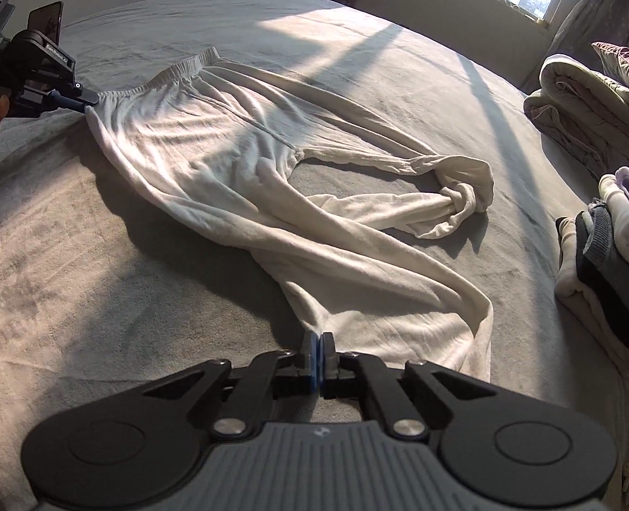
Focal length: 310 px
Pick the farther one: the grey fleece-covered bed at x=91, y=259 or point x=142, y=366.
The grey fleece-covered bed at x=91, y=259.
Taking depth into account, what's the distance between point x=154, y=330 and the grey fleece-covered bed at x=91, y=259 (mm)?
76 mm.
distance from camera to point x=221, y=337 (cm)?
16.5 cm.
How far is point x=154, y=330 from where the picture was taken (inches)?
6.2 in.
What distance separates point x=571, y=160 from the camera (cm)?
58.5 cm.
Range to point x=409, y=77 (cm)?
54.7 cm.
